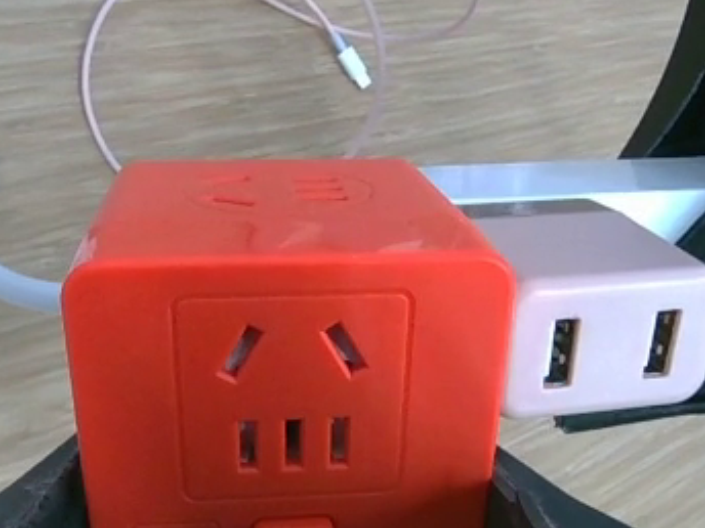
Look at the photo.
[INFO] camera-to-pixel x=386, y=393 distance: 11cm.
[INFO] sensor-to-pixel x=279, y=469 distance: 11cm.
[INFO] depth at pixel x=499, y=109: 46cm.
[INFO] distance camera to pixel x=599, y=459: 44cm.
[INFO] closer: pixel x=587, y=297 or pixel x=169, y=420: Pixel x=169, y=420.
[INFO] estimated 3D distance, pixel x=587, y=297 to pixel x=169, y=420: 7cm.
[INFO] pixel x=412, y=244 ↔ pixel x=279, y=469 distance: 4cm.
